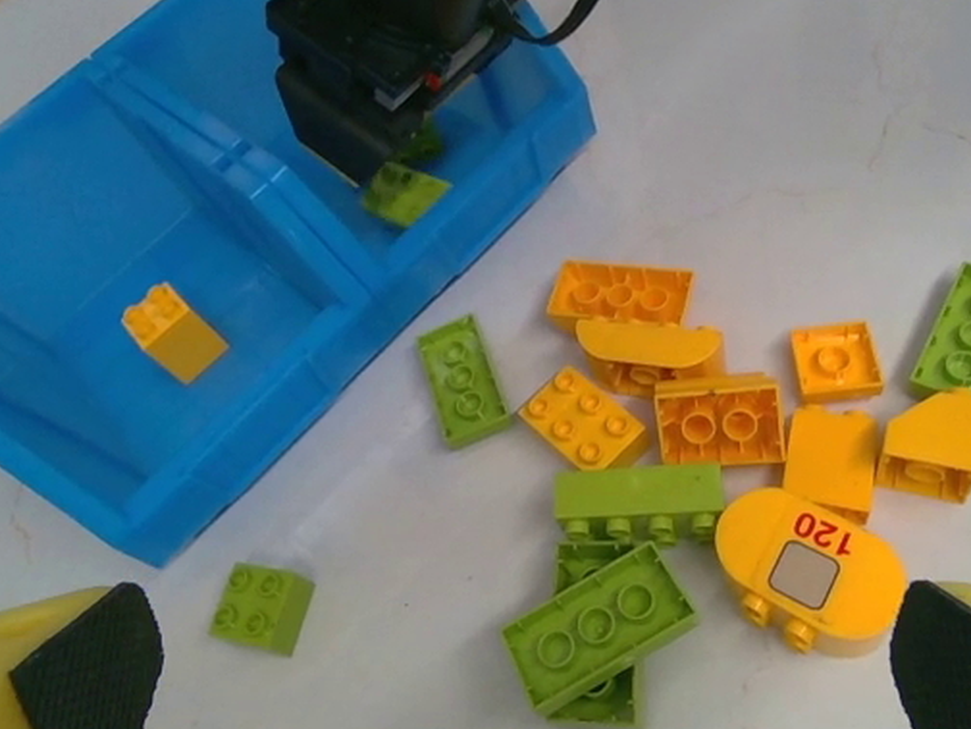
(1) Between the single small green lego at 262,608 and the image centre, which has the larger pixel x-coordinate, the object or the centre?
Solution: The centre.
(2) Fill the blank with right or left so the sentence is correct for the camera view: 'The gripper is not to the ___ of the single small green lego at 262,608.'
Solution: Left.
